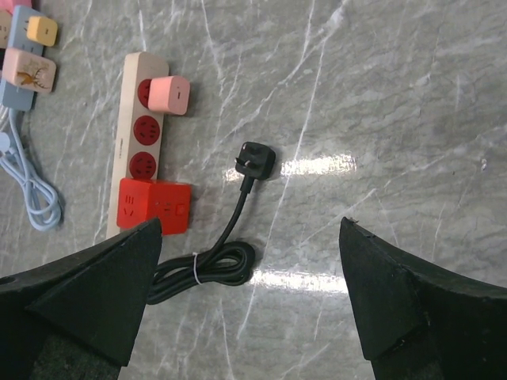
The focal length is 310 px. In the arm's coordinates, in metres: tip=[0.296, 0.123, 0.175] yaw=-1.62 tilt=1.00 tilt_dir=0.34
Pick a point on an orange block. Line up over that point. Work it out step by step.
Orange block: pixel (145, 199)
Spot straight below the gripper: (346, 210)
Offset right in the picture ≈ -0.195 m
Offset up in the picture ≈ 0.009 m
Picture right, in the arm's axes = (cos(yaw), sin(yaw)) = (cos(-1.62), sin(-1.62)) = (-0.049, -0.999)
Picture up, in the arm's axes = (-sin(yaw), cos(yaw)) = (0.999, -0.049)
Move = offset right × picture right + offset up × picture up = -0.195 × (-0.049, -0.999) + 0.009 × (0.999, -0.049) = (0.019, 0.194) m
Goal = tip + move = (0.296, 0.123) + (0.019, 0.194) = (0.315, 0.317) m
Length of the move = √(0.019² + 0.194²) = 0.195 m
Lined up before the move (within 0.02 m)? 0.195 ≥ 0.02, so no
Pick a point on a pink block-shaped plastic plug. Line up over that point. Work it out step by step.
Pink block-shaped plastic plug: pixel (169, 91)
Spot straight below the gripper: (346, 210)
Offset right in the picture ≈ -0.187 m
Offset up in the picture ≈ 0.133 m
Picture right, in the arm's axes = (cos(yaw), sin(yaw)) = (cos(-1.62), sin(-1.62)) = (-0.049, -0.999)
Picture up, in the arm's axes = (-sin(yaw), cos(yaw)) = (0.999, -0.049)
Move = offset right × picture right + offset up × picture up = -0.187 × (-0.049, -0.999) + 0.133 × (0.999, -0.049) = (0.142, 0.180) m
Goal = tip + move = (0.296, 0.123) + (0.142, 0.180) = (0.438, 0.303) m
Length of the move = √(0.142² + 0.180²) = 0.229 m
Lined up before the move (within 0.02 m)? 0.229 ≥ 0.02, so no
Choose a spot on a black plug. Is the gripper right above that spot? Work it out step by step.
Black plug: pixel (256, 158)
Spot straight below the gripper: (346, 210)
Offset right in the picture ≈ -0.085 m
Offset up in the picture ≈ 0.052 m
Picture right, in the arm's axes = (cos(yaw), sin(yaw)) = (cos(-1.62), sin(-1.62)) = (-0.049, -0.999)
Picture up, in the arm's axes = (-sin(yaw), cos(yaw)) = (0.999, -0.049)
Move = offset right × picture right + offset up × picture up = -0.085 × (-0.049, -0.999) + 0.052 × (0.999, -0.049) = (0.056, 0.082) m
Goal = tip + move = (0.296, 0.123) + (0.056, 0.082) = (0.352, 0.205) m
Length of the move = √(0.056² + 0.082²) = 0.099 m
Lined up (within 0.02 m)? 0.099 ≥ 0.02, so no
